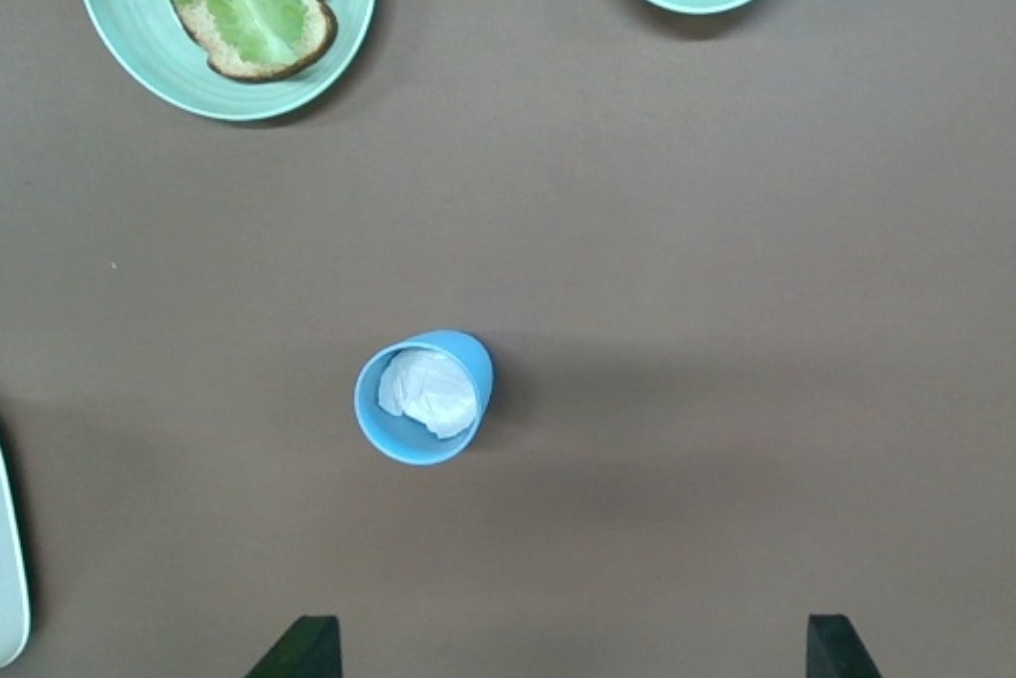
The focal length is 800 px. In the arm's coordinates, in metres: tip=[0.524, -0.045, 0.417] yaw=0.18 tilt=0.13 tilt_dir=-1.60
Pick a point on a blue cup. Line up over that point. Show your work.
Blue cup: at (404, 439)
Where the gripper would land: (628, 294)
Error right in the picture ≈ -0.147 m
Error up in the picture ≈ -0.080 m
Picture right, in the arm's axes = (cos(yaw), sin(yaw)) = (cos(0.18), sin(0.18)) = (0.984, 0.179)
Picture up, in the arm's axes = (-sin(yaw), cos(yaw)) = (-0.179, 0.984)
Move = error right · picture right + error up · picture up = -0.147 · (0.984, 0.179) + (-0.080) · (-0.179, 0.984) = (-0.130, -0.105) m
Target = tip + move = (0.524, -0.045) + (-0.130, -0.105) = (0.394, -0.150) m
Length of the move = √((-0.130)² + (-0.105)²) = 0.167 m
Lined up before moving (within 0.02 m)? 0.167 ≥ 0.02, so no
